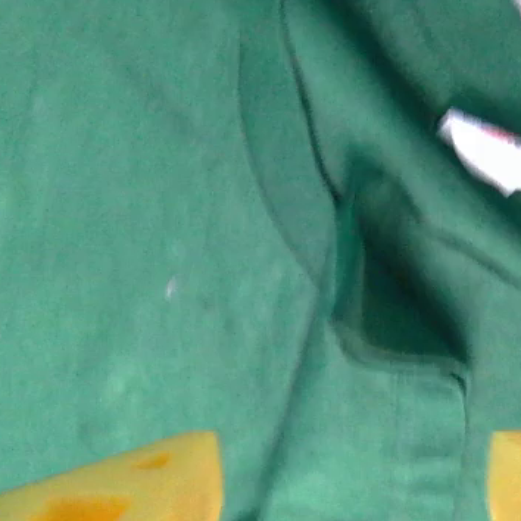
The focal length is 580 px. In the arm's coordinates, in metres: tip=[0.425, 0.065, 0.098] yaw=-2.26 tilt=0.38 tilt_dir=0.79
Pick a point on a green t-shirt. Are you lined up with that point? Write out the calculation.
Green t-shirt: at (174, 205)
Spot straight below the gripper: (462, 247)
Offset right in the image ≈ -0.100 m
Offset up in the image ≈ 0.002 m
Image right, in the arm's axes = (cos(yaw), sin(yaw)) = (cos(-2.26), sin(-2.26)) = (-0.636, -0.772)
Image up, in the arm's axes = (-sin(yaw), cos(yaw)) = (0.772, -0.636)
Move = offset right · image right + offset up · image up = -0.100 · (-0.636, -0.772) + 0.002 · (0.772, -0.636) = (0.065, 0.076) m
Goal = tip + move = (0.425, 0.065) + (0.065, 0.076) = (0.490, 0.141) m
Length of the move = √(0.065² + 0.076²) = 0.100 m
Lined up (within 0.02 m)? 0.100 ≥ 0.02, so no
